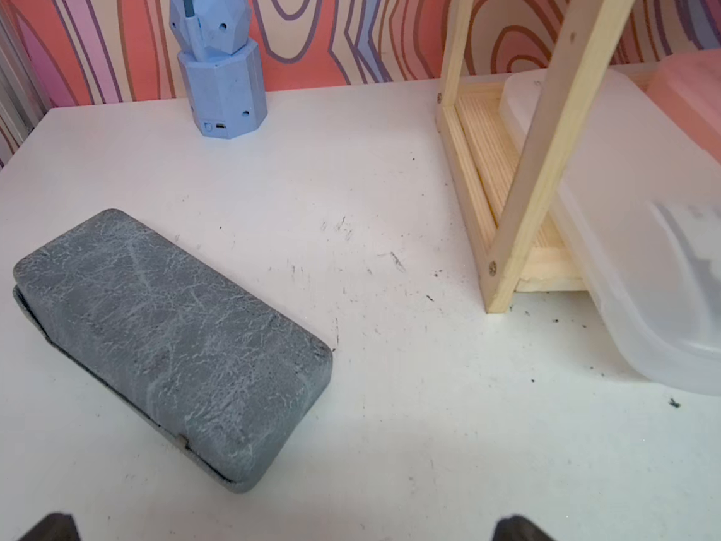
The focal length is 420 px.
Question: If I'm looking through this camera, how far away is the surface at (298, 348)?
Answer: It's about 17.9 cm away.

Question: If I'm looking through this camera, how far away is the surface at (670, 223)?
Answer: It's about 21.1 cm away.

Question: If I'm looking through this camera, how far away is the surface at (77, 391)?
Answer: It's about 18.5 cm away.

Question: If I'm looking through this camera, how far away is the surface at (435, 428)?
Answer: It's about 18.4 cm away.

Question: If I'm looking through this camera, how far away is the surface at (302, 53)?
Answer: It's about 40.5 cm away.

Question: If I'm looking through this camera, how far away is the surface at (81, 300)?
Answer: It's about 17.8 cm away.

